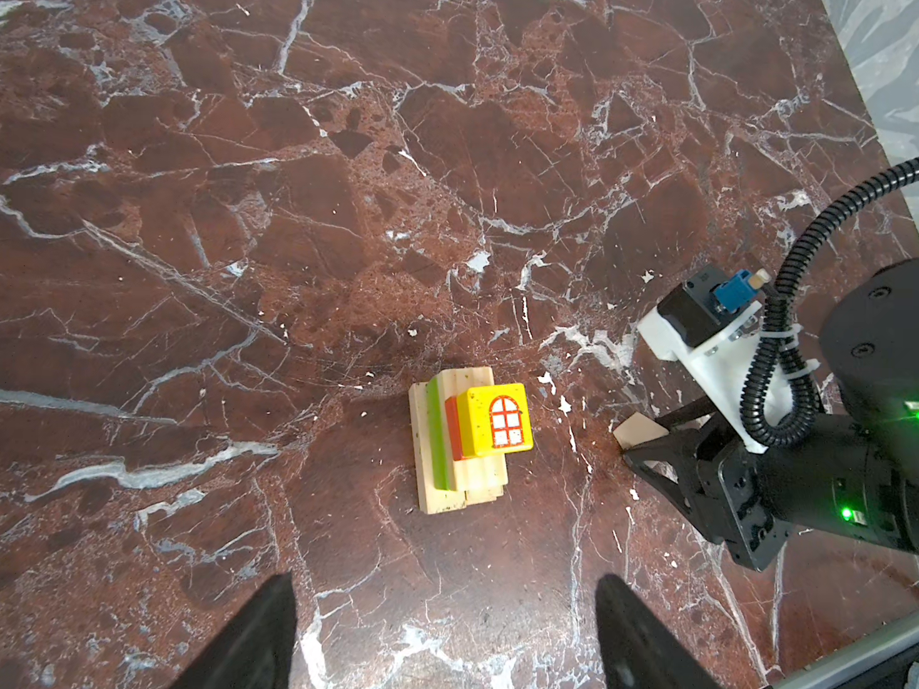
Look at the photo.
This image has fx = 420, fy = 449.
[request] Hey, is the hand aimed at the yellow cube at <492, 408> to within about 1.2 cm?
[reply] no
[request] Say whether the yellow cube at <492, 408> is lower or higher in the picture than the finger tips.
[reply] higher
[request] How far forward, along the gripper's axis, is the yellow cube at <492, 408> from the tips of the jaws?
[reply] 102 mm
